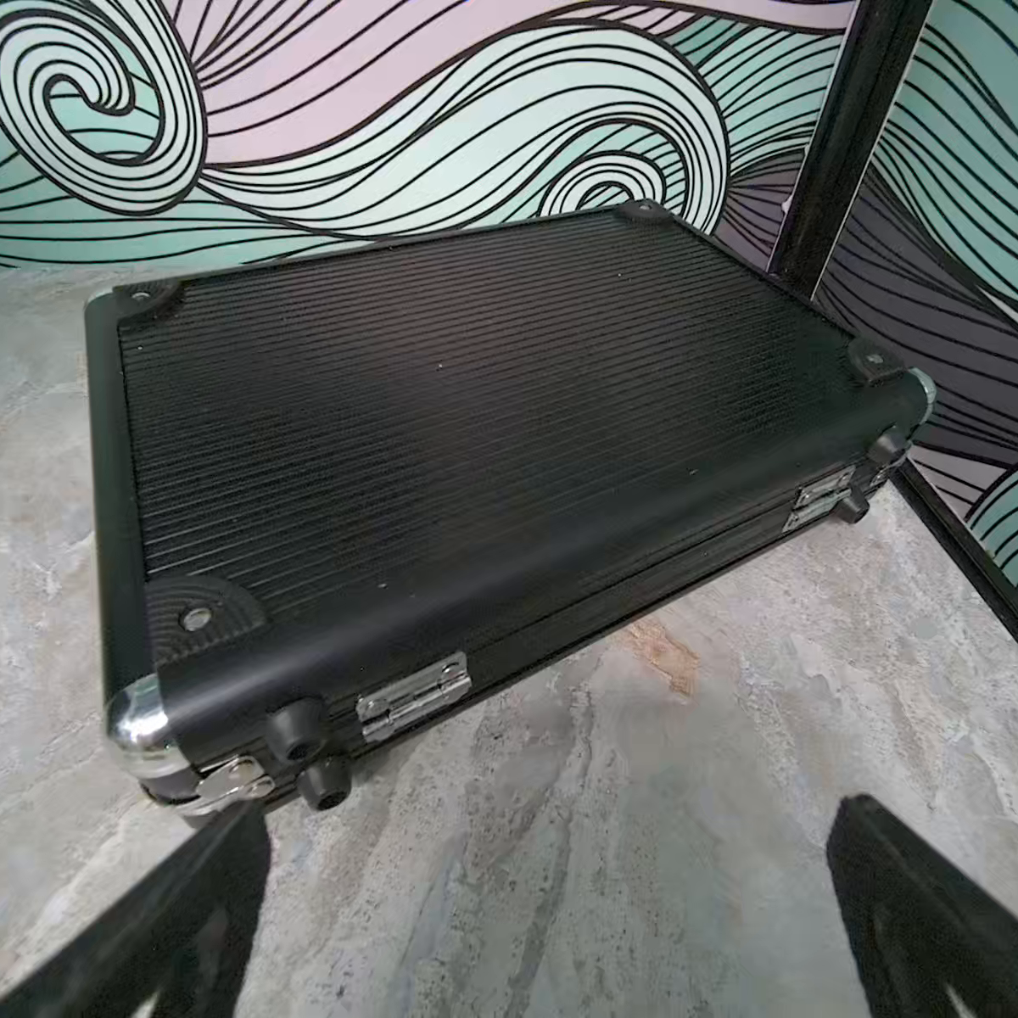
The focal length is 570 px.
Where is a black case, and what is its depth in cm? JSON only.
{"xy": [435, 450], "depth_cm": 19.2}
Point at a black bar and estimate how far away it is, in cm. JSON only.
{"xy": [808, 238], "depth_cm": 42.5}
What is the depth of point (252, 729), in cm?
13.5
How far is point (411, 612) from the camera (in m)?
0.154
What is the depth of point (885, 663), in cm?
23.0
